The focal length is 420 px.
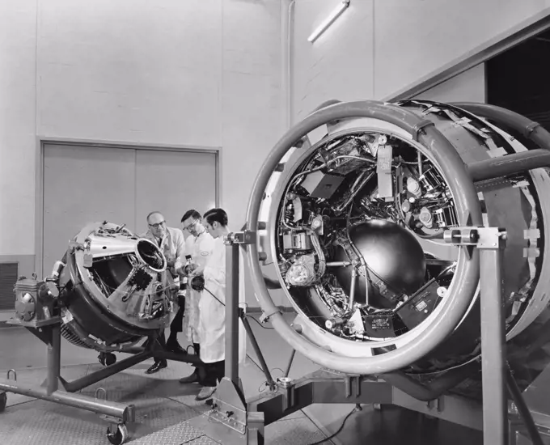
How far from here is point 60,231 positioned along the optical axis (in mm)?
5297

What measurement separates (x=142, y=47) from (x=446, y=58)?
13.5 ft

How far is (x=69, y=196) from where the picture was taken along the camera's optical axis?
534 centimetres

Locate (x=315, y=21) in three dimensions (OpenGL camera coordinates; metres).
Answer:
(0.50, 2.45, -5.12)

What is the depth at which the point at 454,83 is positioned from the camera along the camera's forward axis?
9.37ft

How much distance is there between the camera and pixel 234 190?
19.3ft

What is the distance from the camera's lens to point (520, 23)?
7.36ft

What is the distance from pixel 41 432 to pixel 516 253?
256 centimetres

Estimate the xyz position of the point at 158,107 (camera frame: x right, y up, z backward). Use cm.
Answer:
(-155, 154, -561)

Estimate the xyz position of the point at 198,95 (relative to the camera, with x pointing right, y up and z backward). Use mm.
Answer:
(-1045, 1742, -5746)

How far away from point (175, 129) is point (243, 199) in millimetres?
1330

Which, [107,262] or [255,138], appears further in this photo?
[255,138]

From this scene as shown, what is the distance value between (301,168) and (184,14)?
4831mm

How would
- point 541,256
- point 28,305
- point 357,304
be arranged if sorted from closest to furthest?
point 541,256 → point 357,304 → point 28,305

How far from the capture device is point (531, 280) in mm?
1393

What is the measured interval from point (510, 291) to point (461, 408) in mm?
681

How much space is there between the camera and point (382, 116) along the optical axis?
52.4 inches

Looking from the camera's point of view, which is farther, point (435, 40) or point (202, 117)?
point (202, 117)

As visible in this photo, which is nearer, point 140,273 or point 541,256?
point 541,256

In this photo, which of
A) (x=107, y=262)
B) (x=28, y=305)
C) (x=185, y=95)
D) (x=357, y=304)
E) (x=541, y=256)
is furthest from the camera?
(x=185, y=95)

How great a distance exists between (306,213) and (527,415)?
1107mm

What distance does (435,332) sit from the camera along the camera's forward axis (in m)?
1.16

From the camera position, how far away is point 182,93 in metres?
5.68
